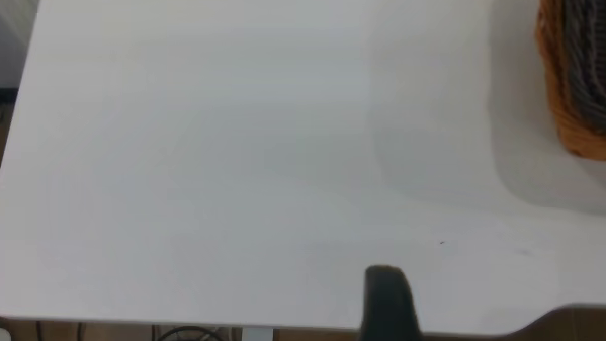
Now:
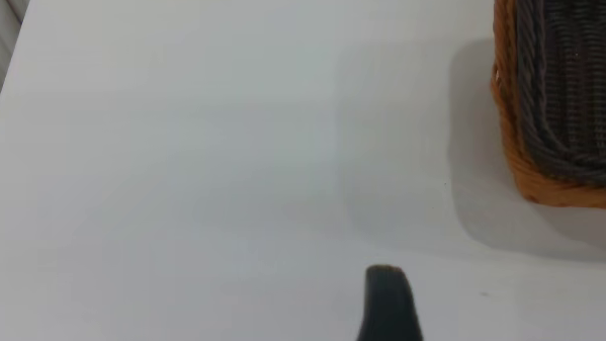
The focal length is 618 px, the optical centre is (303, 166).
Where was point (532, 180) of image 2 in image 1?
[578, 135]
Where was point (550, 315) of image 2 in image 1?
[592, 272]
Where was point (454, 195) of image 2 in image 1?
[493, 150]
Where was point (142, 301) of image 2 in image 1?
[177, 259]
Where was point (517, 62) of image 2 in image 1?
[564, 8]
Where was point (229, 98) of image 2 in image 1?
[258, 52]
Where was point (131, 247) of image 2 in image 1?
[164, 206]
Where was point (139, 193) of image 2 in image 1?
[170, 152]
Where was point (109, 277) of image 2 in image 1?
[145, 236]
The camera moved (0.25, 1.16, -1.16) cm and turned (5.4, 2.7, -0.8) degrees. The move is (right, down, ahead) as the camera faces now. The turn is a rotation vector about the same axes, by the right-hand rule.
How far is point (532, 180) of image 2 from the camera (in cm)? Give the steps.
Match in image 1: (578, 135)
Lens distortion: small
Corrected for the turn = (578, 135) rotated by (-5.4, -2.7, 0.8) degrees = (544, 197)
Shift in y = 197 − 180 = 17 px
Pixels from centre = 197 − 166 = 31 px
Depth = (focal length × move down − pixels from centre × move ahead) ÷ shift = (618 × 1.16 − 31 × (-1.16)) ÷ 17 = (716.88 − (-35.96)) ÷ 17 = 752.84 ÷ 17 = 44.3 cm
